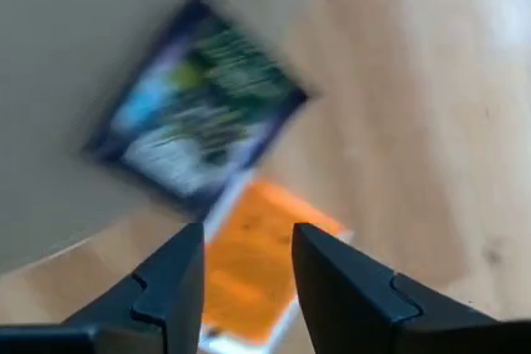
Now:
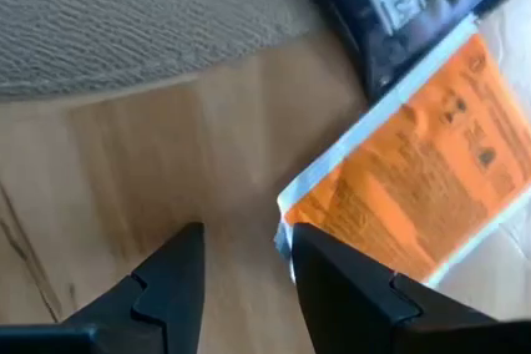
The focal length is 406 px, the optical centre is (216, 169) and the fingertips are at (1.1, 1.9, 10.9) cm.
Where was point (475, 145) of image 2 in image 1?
[275, 236]
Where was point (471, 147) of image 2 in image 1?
[273, 237]
